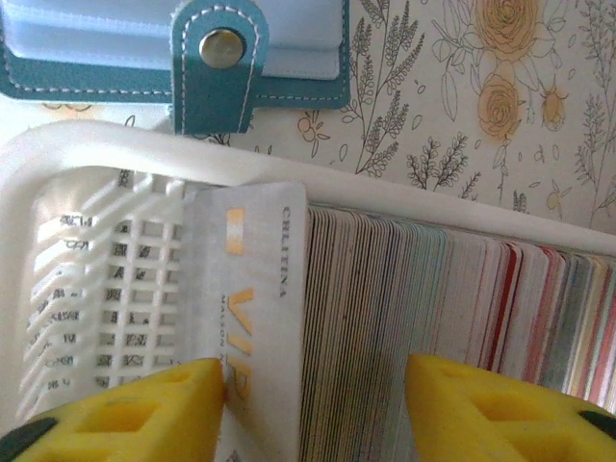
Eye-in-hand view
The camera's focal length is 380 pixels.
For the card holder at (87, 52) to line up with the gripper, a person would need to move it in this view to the right.
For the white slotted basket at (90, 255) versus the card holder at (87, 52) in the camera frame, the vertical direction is down.
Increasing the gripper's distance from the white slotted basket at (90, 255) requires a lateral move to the right.
